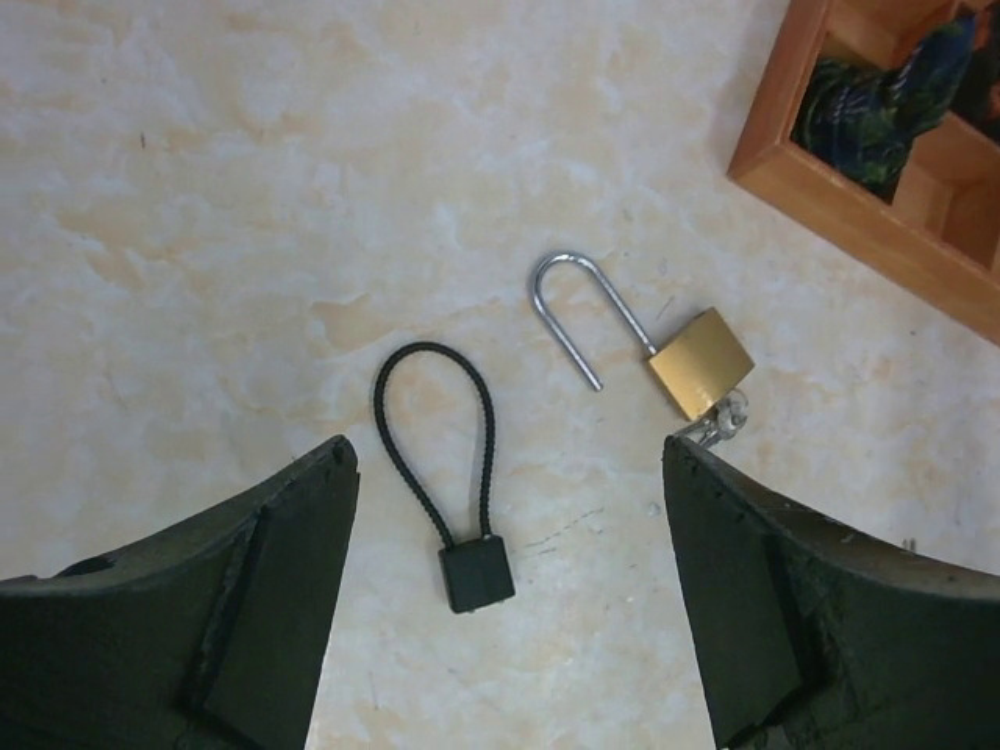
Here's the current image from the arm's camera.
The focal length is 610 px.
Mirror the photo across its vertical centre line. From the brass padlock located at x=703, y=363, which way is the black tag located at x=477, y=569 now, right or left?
Right.

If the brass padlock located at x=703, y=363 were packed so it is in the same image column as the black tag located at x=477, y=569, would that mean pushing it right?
No.

